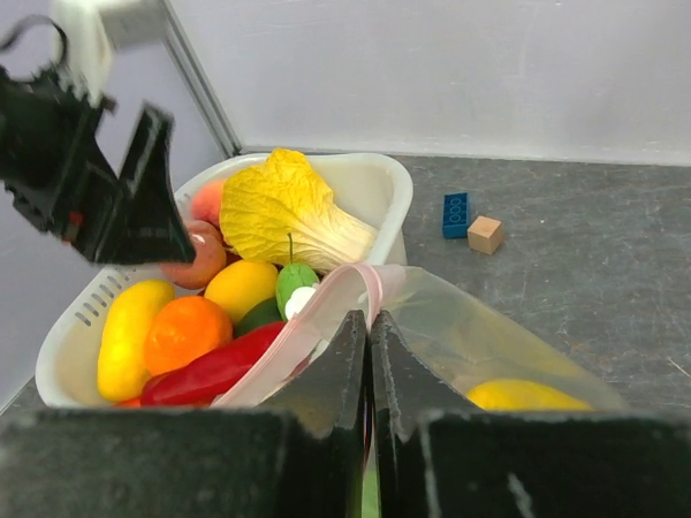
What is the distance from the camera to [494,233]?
22.20 inches

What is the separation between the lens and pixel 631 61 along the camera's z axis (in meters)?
0.562

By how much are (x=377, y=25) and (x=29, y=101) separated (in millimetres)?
510

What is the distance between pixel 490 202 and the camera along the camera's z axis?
643 mm

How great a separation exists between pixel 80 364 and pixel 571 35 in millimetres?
633

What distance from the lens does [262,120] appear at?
2.994 feet

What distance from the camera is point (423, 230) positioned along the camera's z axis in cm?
64.0

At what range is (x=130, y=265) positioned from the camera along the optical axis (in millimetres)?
332

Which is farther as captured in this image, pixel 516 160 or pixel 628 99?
pixel 516 160

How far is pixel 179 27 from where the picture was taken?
2.750 feet

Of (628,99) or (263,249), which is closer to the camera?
(263,249)

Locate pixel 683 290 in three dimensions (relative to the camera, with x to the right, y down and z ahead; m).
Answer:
(0.333, 0.031, 0.468)

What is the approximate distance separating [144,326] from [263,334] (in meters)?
0.135

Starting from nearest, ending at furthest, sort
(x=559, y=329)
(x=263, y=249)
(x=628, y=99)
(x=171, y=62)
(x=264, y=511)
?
(x=264, y=511)
(x=559, y=329)
(x=263, y=249)
(x=628, y=99)
(x=171, y=62)

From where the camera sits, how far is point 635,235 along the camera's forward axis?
1.754 feet

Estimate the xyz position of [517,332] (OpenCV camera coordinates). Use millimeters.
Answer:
(173, 73, 488)

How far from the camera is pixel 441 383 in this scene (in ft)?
0.294

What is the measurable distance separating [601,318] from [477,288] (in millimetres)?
131

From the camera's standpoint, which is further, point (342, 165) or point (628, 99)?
point (628, 99)

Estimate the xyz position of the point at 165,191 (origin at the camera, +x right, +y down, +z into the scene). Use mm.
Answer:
(-114, -43, 325)

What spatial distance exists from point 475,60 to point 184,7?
0.475 m

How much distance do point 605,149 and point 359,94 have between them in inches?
14.36

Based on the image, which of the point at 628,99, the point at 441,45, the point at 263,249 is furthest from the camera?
the point at 441,45
